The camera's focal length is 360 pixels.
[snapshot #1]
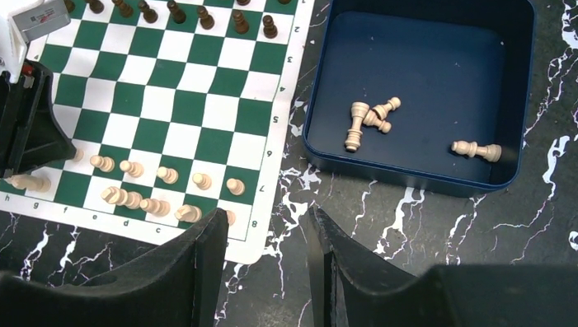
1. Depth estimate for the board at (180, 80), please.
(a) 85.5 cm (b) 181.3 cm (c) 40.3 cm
c
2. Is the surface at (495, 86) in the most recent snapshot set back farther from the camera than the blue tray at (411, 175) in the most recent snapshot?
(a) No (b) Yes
b
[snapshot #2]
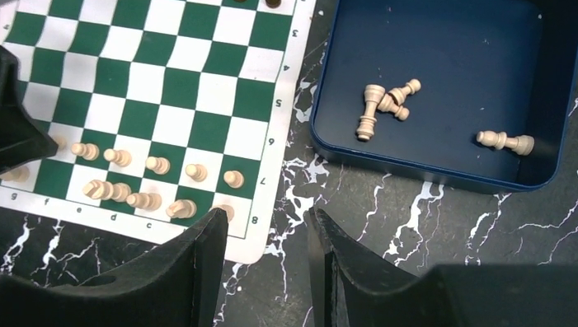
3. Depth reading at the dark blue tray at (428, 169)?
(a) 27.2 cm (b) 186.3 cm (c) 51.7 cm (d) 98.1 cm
a
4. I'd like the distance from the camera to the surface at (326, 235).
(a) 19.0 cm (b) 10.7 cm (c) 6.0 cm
b
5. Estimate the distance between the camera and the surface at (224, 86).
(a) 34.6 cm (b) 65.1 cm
a
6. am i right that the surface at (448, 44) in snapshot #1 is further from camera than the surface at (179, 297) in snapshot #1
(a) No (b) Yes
b
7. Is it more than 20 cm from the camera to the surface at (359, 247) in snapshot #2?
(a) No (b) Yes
a
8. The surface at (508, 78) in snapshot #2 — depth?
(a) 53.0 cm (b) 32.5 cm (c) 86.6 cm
b
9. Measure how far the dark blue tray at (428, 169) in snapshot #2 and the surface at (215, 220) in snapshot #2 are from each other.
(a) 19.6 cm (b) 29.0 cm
a
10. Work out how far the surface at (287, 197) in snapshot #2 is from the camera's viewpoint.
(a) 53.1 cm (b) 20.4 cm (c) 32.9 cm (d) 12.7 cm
c
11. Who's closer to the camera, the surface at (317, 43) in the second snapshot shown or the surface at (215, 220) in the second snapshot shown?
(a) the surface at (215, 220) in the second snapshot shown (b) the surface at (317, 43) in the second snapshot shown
a
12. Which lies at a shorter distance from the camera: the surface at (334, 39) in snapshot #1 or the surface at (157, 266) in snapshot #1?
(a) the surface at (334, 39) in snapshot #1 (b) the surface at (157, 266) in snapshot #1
b
